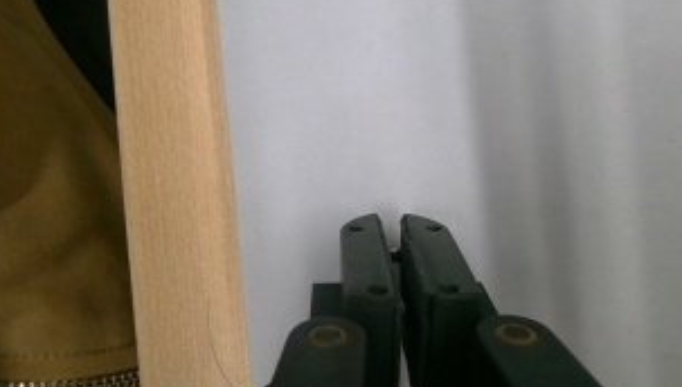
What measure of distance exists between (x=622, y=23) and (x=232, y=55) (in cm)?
9.1

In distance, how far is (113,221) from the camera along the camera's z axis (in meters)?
0.159

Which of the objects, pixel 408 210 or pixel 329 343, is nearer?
pixel 329 343

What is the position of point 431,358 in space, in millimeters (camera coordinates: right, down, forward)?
(14, 25, 73)

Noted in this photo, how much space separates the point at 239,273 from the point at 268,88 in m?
0.045

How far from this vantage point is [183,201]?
0.453 feet

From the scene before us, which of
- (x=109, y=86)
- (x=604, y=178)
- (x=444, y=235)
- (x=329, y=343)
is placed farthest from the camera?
(x=109, y=86)

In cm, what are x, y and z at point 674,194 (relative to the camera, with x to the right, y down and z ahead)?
(7.5, 0.0, 10.9)

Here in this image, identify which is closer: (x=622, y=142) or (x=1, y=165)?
(x=622, y=142)

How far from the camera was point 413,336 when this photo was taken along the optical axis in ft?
0.258

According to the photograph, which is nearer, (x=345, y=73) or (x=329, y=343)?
(x=329, y=343)

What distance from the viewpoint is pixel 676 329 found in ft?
0.352

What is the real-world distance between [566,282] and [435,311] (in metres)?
0.054

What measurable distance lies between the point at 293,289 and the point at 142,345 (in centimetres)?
5.3

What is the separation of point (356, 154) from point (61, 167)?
0.101 m

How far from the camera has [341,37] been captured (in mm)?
119

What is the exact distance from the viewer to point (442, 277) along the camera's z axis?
0.247 feet

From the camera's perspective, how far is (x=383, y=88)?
117 mm

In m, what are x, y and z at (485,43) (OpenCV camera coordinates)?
(0.034, -0.035, 0.115)

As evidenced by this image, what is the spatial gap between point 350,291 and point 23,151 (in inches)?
5.06

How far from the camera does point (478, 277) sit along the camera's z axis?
0.112 m

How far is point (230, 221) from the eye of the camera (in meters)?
0.123

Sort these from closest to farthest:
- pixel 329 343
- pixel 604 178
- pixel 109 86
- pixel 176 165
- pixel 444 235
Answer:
1. pixel 329 343
2. pixel 444 235
3. pixel 604 178
4. pixel 176 165
5. pixel 109 86
